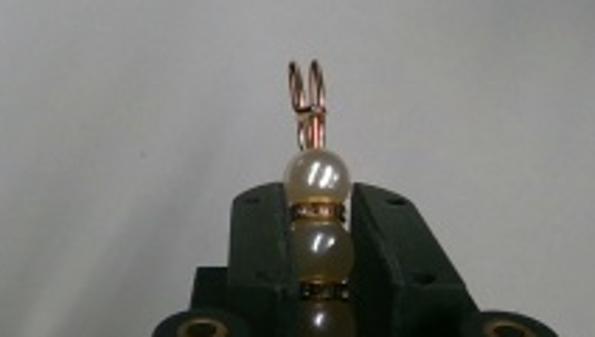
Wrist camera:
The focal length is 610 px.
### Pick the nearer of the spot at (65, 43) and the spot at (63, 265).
the spot at (63, 265)

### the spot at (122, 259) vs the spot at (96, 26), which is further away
the spot at (96, 26)

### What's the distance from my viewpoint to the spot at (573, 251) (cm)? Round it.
20 centimetres

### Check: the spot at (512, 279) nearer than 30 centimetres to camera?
yes

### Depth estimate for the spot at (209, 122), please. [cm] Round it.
20 centimetres

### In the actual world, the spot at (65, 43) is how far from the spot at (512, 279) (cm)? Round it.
17 centimetres

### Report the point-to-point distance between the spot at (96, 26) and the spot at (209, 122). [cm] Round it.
5 centimetres

